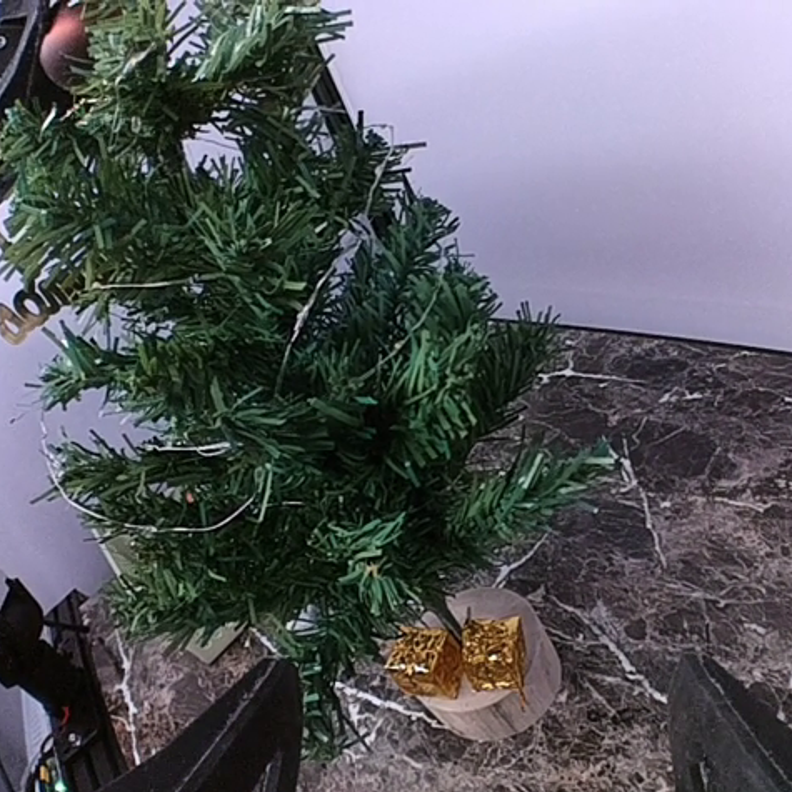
Relative to the stump, does the dark red bauble belong to the foreground or the background of the shot? -> the foreground
From the camera's view, to catch the tree before it topples sideways into the stump, put the support on its right or left side? -> right
With left and right reversed by mistake, which of the tree or the stump would be picked as 'the one on the left'? -> the stump
Splitting the image down the middle, would the left piece hold less or more of the dark red bauble than the right piece? -> more
Which is nearer to bumping into the bottom border of the picture: the dark red bauble or the stump? -> the stump
Pulled directly away from the camera, would the stump lead the way ahead of the tree? -> yes
